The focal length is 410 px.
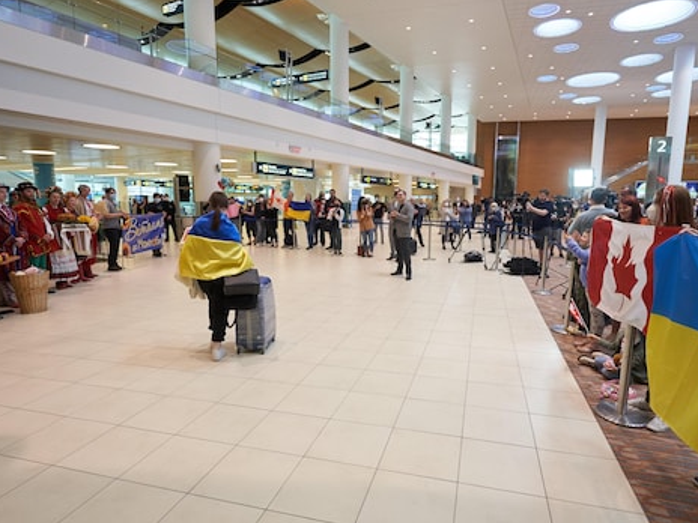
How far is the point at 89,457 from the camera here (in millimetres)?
2599

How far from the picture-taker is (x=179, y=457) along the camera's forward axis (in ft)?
8.42

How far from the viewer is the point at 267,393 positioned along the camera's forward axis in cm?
341

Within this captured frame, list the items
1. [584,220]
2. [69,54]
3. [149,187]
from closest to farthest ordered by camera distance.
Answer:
[584,220]
[69,54]
[149,187]

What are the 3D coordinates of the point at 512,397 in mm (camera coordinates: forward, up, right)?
(3260, -1118, 1350)

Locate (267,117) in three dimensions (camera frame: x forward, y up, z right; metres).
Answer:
(14.28, 4.92, -2.74)

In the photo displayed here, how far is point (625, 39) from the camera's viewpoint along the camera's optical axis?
1544cm

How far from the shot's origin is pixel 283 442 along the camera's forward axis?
2682 mm

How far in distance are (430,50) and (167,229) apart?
45.5ft

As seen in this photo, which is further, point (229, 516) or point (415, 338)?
point (415, 338)

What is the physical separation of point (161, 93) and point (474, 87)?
770 inches

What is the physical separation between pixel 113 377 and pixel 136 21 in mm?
11047

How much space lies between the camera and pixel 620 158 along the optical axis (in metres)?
31.6

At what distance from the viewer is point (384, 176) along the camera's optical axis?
1178 inches

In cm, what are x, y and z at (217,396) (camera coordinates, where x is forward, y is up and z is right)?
(339, -110, -105)

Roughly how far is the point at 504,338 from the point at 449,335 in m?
0.64

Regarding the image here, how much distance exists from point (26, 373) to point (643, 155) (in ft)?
127

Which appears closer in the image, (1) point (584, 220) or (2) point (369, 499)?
(2) point (369, 499)

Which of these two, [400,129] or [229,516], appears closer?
[229,516]

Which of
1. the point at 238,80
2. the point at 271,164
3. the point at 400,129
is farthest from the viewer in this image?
the point at 400,129

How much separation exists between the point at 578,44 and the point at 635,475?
1889 centimetres

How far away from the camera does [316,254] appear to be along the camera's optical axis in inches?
477

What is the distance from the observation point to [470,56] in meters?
19.1
